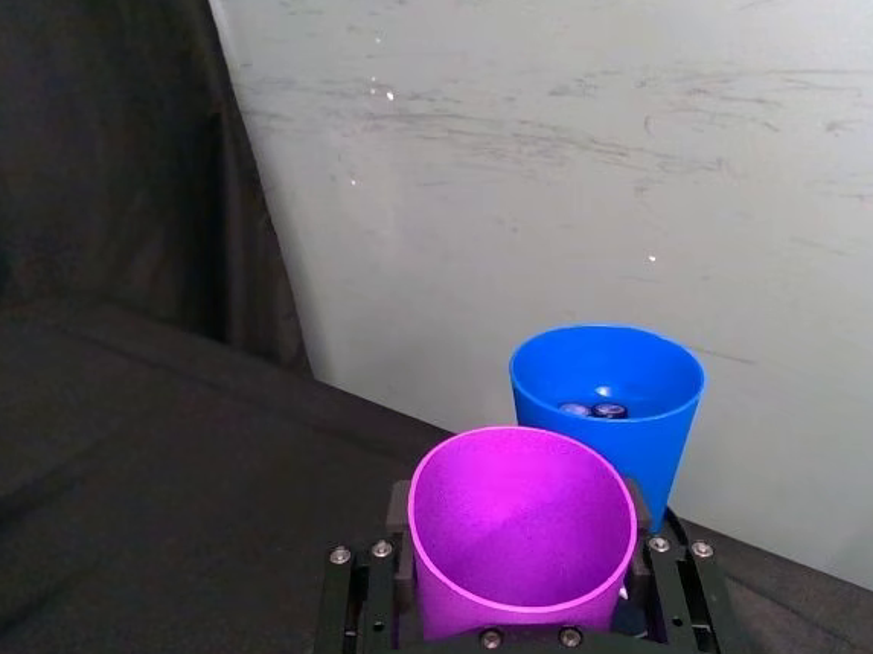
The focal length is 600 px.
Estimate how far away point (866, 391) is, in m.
0.525
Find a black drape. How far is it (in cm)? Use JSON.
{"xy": [125, 192], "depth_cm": 72.8}
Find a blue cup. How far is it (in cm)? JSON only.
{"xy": [582, 365], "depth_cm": 23.2}
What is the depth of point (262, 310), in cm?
90.1
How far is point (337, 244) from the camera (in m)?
0.865
